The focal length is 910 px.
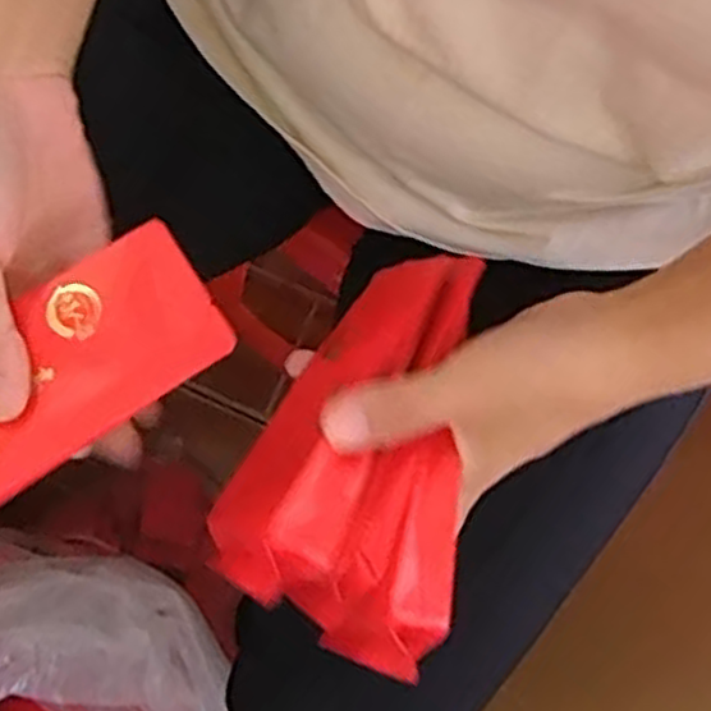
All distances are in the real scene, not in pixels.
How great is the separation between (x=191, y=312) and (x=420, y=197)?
14.1 centimetres

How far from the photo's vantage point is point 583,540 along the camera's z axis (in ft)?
1.610

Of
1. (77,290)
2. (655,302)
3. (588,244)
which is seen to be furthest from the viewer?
(588,244)

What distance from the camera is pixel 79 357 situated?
12.24 inches

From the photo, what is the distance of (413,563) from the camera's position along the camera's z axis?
0.336 meters

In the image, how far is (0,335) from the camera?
28.8cm

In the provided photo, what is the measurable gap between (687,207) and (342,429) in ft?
0.666

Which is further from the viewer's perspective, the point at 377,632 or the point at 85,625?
the point at 85,625

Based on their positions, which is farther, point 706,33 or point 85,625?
point 85,625

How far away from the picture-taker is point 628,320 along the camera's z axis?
1.117ft

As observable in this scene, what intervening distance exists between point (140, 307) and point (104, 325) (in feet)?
0.045

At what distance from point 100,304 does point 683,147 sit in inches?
8.12

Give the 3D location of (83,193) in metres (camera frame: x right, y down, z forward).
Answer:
(-0.101, -0.060, 0.328)

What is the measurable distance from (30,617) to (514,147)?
0.431m

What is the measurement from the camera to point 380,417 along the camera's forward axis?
0.327 m

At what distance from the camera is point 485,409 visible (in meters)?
0.332

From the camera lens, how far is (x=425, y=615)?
33.6cm

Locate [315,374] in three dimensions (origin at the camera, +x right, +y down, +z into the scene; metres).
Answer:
(-0.017, 0.007, 0.370)

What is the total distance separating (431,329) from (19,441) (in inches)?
5.98

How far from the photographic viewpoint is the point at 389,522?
337 mm

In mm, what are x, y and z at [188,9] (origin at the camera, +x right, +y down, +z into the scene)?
(-82, -170, 425)

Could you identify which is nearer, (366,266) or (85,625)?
(366,266)

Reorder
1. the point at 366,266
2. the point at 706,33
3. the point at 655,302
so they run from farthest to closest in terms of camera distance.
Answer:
the point at 366,266 > the point at 655,302 > the point at 706,33
